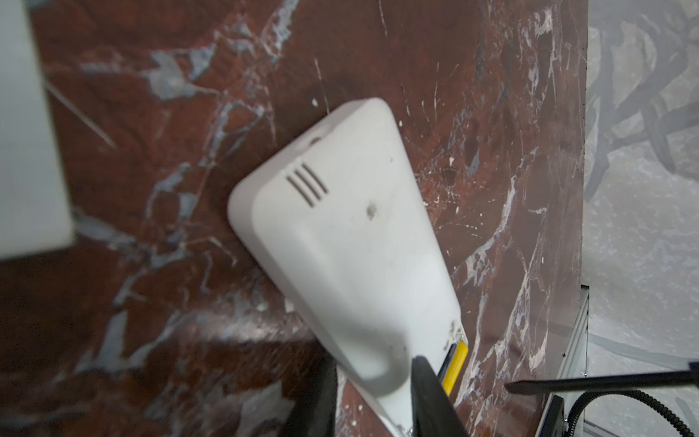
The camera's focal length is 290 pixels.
Operator: is the camera less than 20 centimetres away from the point at (612, 124)
Return a boolean.
Robot: False
Operator: Estimate depth: the point at (249, 196). (in centimetres) Answer in a sentence.
Robot: From where the picture was taken, the point at (249, 196) is about 6.6 centimetres away.
Operator: Could you figure out which of the point at (504, 5) and the point at (440, 328) is farther away? Answer in a sentence.
Robot: Of the point at (504, 5) and the point at (440, 328), the more distant from the viewpoint is the point at (504, 5).
Operator: What's the camera depth reading for the point at (640, 104) (centimetres)? Answer in a sentence.
Robot: The point at (640, 104) lies at roughly 35.4 centimetres from the camera.
